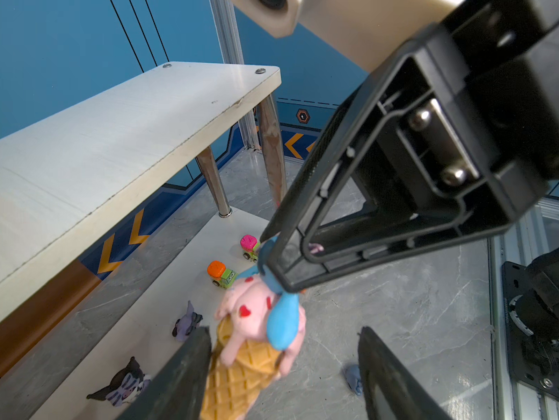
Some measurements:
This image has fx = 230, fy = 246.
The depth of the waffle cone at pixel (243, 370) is 0.086 metres.
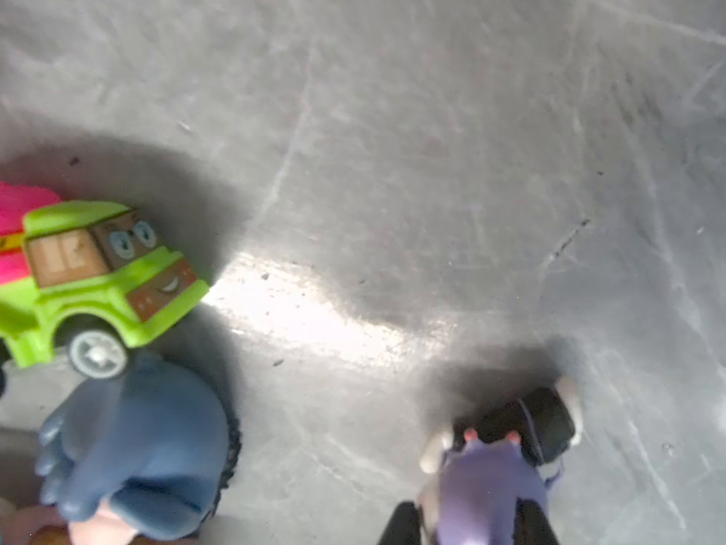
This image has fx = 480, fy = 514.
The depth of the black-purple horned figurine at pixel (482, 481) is 0.110 metres.
